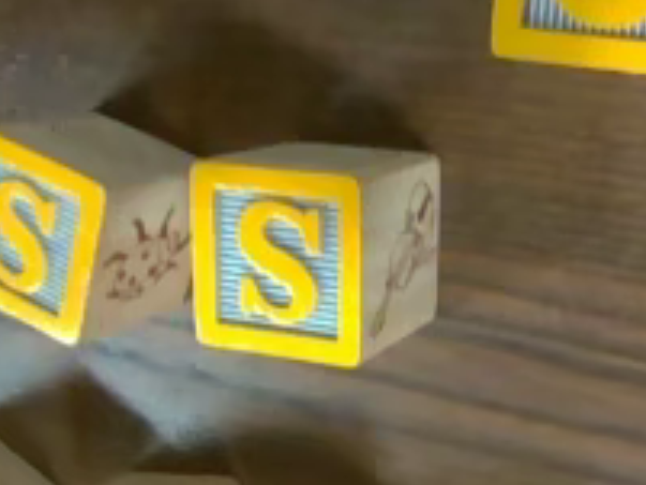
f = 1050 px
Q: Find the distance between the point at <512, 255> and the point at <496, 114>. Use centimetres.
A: 2.5 centimetres
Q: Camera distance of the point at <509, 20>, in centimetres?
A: 14.3 centimetres
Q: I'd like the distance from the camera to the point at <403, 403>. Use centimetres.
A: 19.7 centimetres
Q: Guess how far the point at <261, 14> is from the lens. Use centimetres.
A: 19.7 centimetres
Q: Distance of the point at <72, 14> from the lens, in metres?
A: 0.217 metres
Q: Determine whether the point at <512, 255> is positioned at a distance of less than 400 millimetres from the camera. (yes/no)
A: Yes
